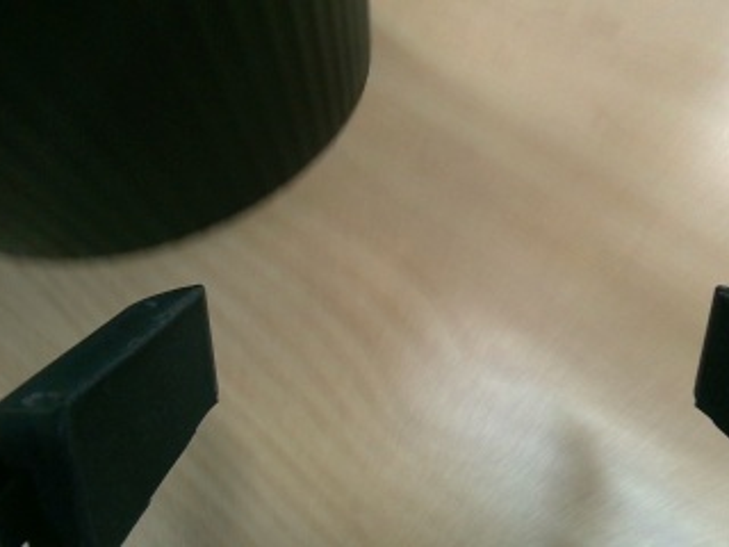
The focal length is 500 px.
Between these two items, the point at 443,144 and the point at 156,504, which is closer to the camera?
the point at 156,504

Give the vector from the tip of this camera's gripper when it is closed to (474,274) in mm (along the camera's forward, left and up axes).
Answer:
(52, -18, 6)

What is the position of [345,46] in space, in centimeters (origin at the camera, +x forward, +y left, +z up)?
(17.6, 0.6, 8.0)

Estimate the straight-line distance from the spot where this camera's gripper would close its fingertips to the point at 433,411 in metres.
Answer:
0.047

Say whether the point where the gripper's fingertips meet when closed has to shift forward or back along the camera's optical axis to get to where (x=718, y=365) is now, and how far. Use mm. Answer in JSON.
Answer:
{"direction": "back", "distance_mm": 32}

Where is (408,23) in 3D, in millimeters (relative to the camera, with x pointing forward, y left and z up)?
(231, -21, 117)

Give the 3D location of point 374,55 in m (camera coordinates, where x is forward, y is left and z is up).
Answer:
(0.221, -0.005, 0.097)

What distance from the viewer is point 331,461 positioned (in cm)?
14.0

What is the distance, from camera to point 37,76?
0.392 feet

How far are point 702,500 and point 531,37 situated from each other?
194mm

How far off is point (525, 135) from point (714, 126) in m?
0.076

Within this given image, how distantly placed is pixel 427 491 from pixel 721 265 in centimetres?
12.2

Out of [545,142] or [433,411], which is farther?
[545,142]

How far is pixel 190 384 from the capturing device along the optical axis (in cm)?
8.3

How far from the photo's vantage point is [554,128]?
0.626ft

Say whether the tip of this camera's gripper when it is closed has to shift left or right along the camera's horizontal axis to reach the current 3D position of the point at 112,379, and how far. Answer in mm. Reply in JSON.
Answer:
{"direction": "left", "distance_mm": 50}

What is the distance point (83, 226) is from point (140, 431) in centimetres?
11.9

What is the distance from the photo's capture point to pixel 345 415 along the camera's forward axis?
14.6 centimetres

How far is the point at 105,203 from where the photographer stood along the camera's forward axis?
0.522 ft

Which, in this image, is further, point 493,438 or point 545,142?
point 545,142

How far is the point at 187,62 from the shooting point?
13.1 centimetres

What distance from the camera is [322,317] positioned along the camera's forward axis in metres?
0.161

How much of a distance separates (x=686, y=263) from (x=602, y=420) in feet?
0.211

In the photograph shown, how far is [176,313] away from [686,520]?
0.134 metres

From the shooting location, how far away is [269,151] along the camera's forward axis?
0.565ft
